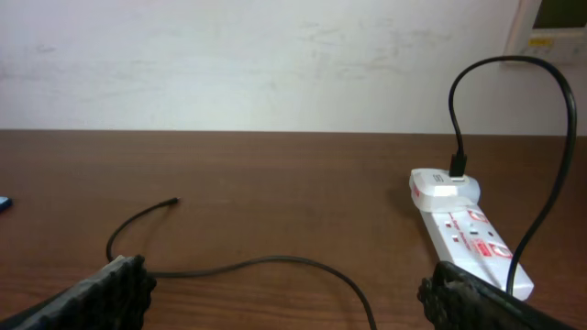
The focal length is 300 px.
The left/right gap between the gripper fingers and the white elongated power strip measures 18.1 centimeters to the right.
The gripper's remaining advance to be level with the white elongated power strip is 16.8 centimeters.
